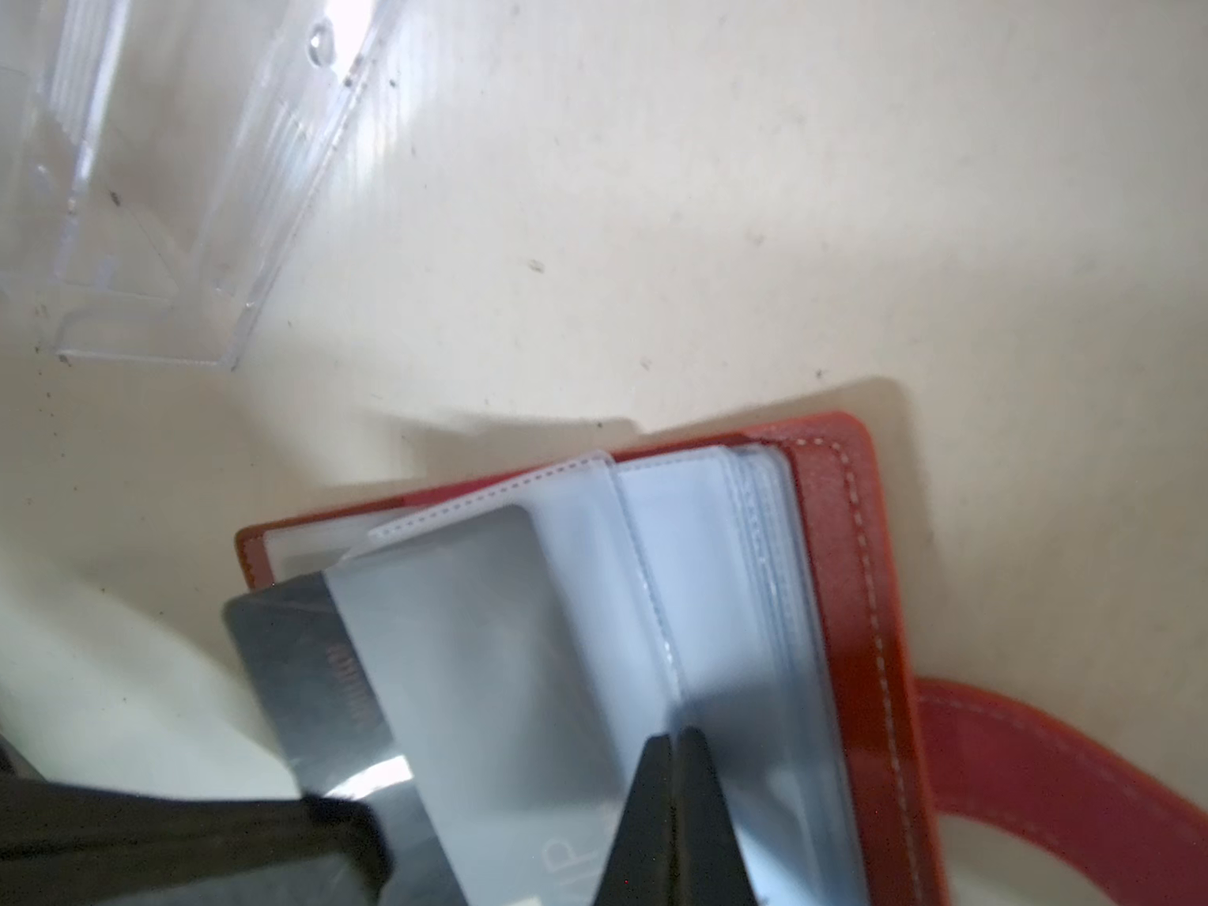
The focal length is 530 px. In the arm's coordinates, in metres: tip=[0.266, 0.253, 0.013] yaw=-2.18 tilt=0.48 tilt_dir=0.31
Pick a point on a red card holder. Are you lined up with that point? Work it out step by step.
Red card holder: pixel (947, 745)
Spot straight below the gripper: (681, 746)
Offset right in the image ~ 0.043 m
Offset up in the image ~ 0.013 m
Image right, in the arm's axes = (cos(yaw), sin(yaw)) = (cos(-2.18), sin(-2.18)) = (-0.572, -0.820)
Image up, in the arm's axes = (-sin(yaw), cos(yaw)) = (0.820, -0.572)
Move = offset right * image right + offset up * image up = 0.043 * (-0.572, -0.820) + 0.013 * (0.820, -0.572) = (-0.014, -0.043) m
New position = tip + move = (0.266, 0.253) + (-0.014, -0.043) = (0.252, 0.210) m
Distance to move = sqrt((-0.014)**2 + (-0.043)**2) = 0.045 m
Lined up (within 0.02 m)? 0.045 >= 0.02, so no
